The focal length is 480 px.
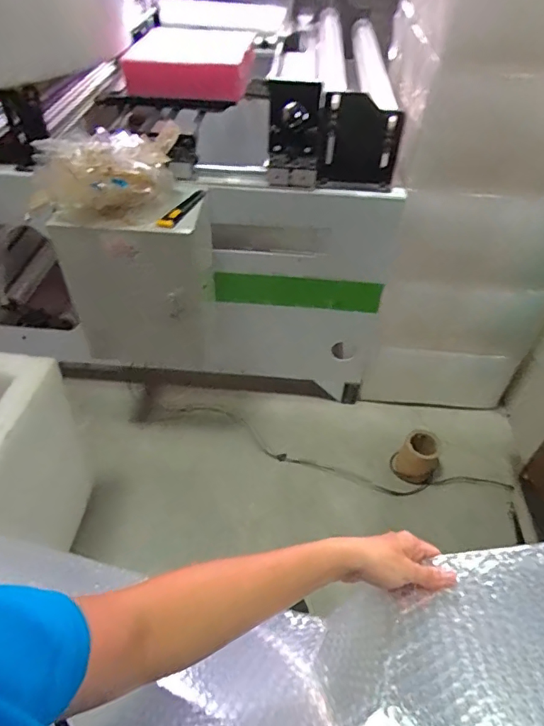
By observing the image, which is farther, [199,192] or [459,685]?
[199,192]

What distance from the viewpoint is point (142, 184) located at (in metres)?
0.972

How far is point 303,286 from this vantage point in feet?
4.297

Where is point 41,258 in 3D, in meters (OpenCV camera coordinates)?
(-0.768, -0.347, 1.587)

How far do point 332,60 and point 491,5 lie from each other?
0.582 metres

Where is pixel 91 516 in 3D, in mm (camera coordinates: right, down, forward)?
(-513, 436, 1357)

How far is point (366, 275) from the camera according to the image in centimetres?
124.2

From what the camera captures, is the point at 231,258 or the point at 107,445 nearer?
the point at 231,258

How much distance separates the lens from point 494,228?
3.763 feet

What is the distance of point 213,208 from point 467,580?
907 mm

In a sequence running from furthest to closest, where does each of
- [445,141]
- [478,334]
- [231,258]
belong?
[478,334], [231,258], [445,141]

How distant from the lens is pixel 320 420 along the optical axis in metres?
1.600

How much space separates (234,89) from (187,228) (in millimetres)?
606

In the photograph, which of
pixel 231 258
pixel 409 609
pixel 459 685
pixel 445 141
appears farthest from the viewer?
pixel 231 258

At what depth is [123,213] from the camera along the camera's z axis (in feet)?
3.228

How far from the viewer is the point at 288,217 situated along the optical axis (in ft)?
3.752

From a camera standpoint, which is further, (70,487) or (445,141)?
(70,487)

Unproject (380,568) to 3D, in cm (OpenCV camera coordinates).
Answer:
(10.3, 19.5, 45.4)

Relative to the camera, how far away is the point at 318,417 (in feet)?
5.231

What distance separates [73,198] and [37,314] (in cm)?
69.0

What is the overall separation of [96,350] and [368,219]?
0.893 meters

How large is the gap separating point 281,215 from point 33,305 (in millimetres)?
902

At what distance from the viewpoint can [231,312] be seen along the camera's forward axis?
53.61 inches
